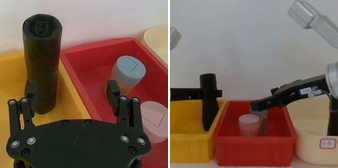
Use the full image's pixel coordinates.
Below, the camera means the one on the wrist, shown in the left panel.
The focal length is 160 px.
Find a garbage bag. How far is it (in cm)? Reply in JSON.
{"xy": [42, 62], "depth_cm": 18.5}
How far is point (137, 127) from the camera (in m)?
0.128
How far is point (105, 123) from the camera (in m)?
0.116
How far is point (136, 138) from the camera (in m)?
0.105
